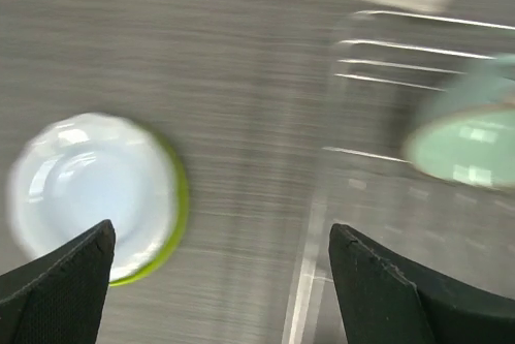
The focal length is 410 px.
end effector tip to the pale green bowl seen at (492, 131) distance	242 millimetres.
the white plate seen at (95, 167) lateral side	Left.
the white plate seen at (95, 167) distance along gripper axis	160 millimetres.
